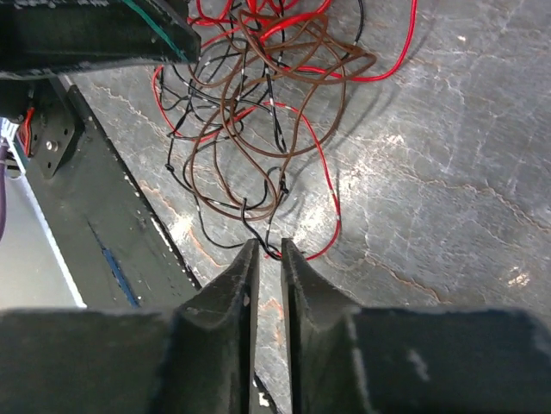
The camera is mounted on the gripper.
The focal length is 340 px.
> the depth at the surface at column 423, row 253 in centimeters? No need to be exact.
Around 15 centimeters.
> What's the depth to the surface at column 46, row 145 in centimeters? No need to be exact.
Around 32 centimeters.
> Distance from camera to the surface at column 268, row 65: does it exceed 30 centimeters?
No.
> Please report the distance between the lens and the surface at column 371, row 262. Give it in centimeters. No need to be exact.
Around 16 centimeters.
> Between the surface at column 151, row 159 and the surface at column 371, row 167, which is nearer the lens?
The surface at column 371, row 167.
